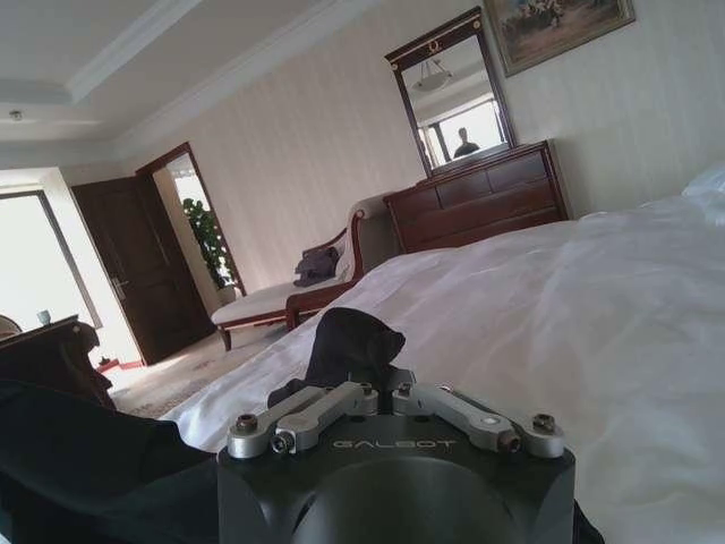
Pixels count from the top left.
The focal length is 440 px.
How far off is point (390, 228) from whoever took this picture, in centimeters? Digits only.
341.7
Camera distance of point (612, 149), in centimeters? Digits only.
289.2
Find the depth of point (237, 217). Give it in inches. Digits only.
177.5
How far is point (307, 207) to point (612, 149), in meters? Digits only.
2.460
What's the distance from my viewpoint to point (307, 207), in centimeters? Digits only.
409.0
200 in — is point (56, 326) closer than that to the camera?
Yes
